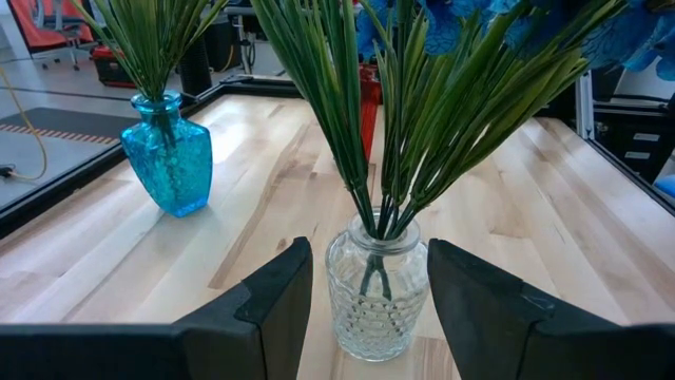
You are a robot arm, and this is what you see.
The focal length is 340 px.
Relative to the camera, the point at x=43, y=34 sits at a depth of 4277 mm.
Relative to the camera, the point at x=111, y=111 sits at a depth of 2969 mm.
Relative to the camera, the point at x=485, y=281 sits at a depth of 75 mm.
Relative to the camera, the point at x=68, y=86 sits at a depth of 3514 mm.
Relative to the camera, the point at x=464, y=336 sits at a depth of 82 mm.
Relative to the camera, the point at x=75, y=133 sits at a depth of 2574 mm.
